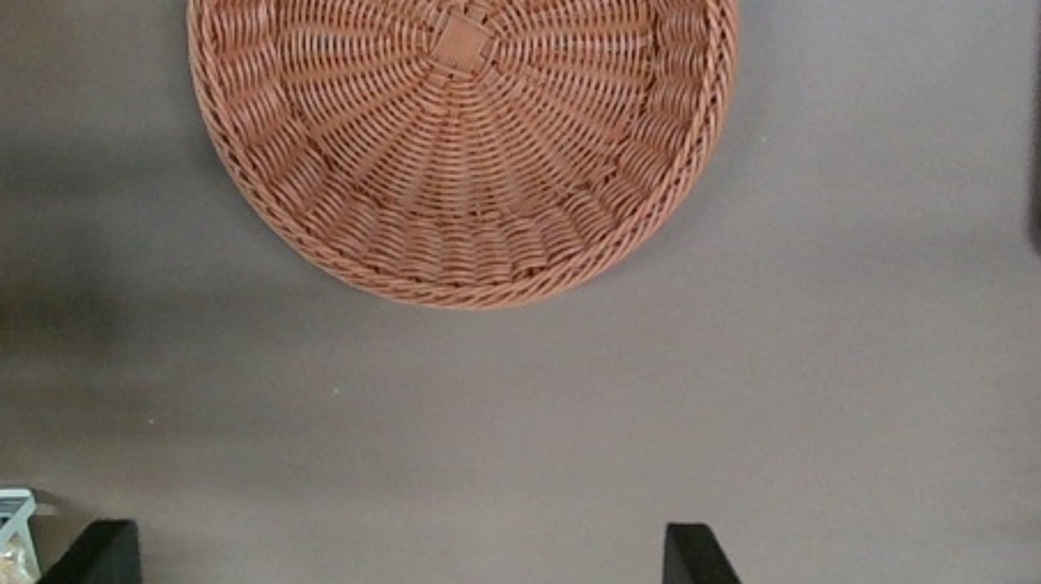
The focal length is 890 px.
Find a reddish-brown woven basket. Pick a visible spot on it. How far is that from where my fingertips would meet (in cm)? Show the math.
Where the fingertips would meet: pixel (408, 537), depth ≈ 16.3 cm
Reddish-brown woven basket: pixel (460, 8), depth ≈ 50.5 cm
Forward = object depth − fingertip depth = 50.5 − 16.3 = 34.2 cm
Right of the fingertips ≈ 0.4 cm
Down from the fingertips ≈ -19.0 cm
Distance = √(forward² + right² + down²) = √(34.2² + 0.4² + (-19.0)²) = 39.1 cm
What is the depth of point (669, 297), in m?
0.567
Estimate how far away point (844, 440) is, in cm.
59.1
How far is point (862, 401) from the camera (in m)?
0.581
